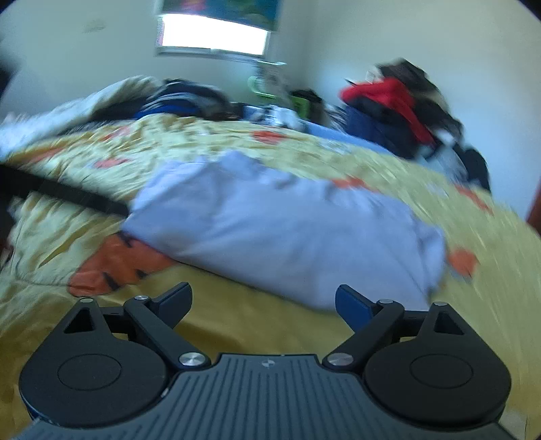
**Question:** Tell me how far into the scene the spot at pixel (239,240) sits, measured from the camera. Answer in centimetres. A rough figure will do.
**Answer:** 24 centimetres

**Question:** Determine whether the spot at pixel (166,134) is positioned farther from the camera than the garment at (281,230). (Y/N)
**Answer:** Y

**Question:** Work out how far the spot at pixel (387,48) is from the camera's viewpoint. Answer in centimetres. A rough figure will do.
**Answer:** 169 centimetres

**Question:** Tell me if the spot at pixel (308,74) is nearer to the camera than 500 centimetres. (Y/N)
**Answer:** Y

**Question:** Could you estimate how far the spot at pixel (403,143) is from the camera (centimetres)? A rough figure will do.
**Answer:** 133 centimetres

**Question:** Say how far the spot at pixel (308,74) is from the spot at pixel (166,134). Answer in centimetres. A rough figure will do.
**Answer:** 261 centimetres

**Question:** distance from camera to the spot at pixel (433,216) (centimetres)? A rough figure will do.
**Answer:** 36 centimetres

